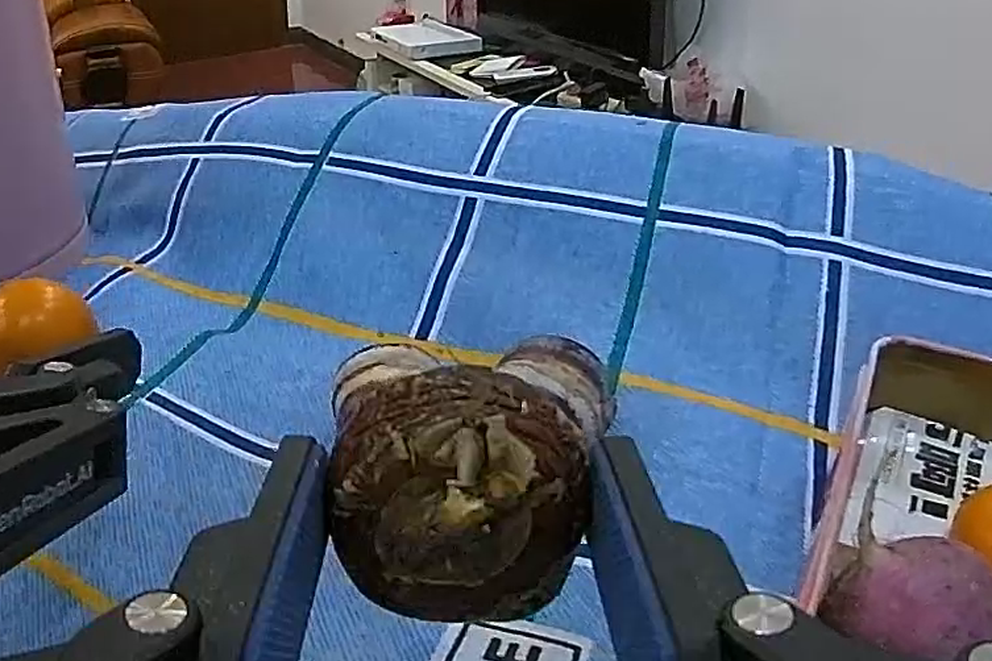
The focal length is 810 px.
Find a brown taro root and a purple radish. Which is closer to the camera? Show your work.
Brown taro root: at (459, 497), depth ≈ 10.3 cm
Purple radish: at (917, 595), depth ≈ 13.5 cm
Comparison: 10.3 < 13.5
Closer: brown taro root
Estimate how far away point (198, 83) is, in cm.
389.6
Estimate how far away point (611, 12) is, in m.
1.781
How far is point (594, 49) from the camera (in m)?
1.872
